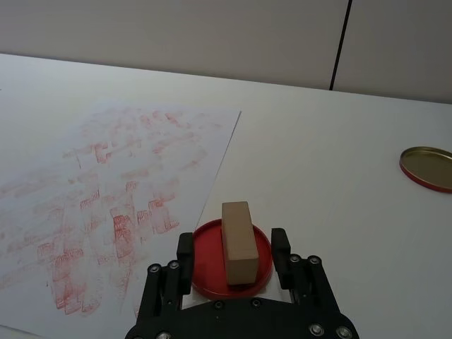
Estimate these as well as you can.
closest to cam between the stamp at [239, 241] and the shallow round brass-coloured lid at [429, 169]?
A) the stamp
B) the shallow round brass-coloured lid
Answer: A) the stamp
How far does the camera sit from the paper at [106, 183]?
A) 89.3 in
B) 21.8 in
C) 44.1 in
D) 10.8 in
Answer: D) 10.8 in
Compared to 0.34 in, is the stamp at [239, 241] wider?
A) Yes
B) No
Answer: A) Yes
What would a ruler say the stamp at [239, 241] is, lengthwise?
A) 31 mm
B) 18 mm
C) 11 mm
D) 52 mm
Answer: D) 52 mm
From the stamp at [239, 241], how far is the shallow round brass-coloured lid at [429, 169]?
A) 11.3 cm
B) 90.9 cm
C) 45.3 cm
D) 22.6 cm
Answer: D) 22.6 cm
